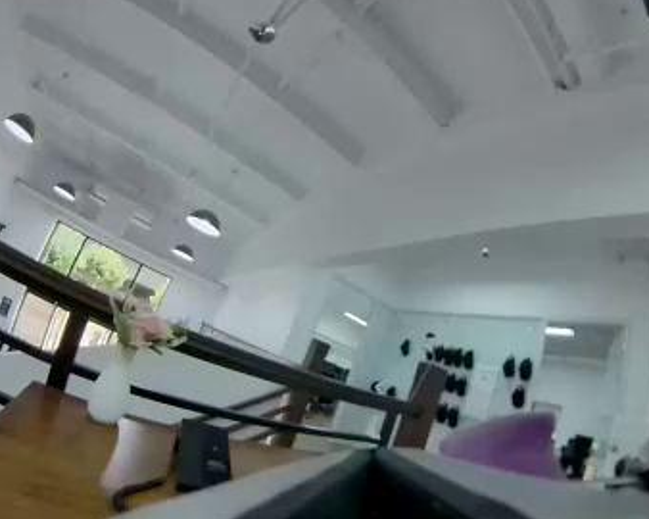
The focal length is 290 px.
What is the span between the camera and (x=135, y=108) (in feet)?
13.971

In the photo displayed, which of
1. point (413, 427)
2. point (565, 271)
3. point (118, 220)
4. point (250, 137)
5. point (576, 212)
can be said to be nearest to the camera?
point (576, 212)

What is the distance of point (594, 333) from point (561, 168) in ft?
10.499

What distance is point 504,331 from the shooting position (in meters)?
3.922

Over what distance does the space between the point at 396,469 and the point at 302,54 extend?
4.110 m

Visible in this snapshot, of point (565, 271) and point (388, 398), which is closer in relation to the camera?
point (388, 398)

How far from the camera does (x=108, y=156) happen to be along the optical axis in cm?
481.4

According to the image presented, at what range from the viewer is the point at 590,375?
3242 millimetres

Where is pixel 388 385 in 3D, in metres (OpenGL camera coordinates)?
(1.173, -2.321, -4.919)

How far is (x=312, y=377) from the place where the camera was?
4.583 feet

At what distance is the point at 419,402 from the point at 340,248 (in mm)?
1926

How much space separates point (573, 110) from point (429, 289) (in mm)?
3681

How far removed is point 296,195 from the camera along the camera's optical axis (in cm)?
513.4

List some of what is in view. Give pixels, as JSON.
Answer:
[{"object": "telephone", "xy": [200, 452]}]

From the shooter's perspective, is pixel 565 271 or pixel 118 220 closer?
pixel 565 271

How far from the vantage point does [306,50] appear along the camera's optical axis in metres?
3.215

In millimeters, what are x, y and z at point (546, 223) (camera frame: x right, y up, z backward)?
(1478, 293, -1651)

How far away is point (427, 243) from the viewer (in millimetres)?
2468
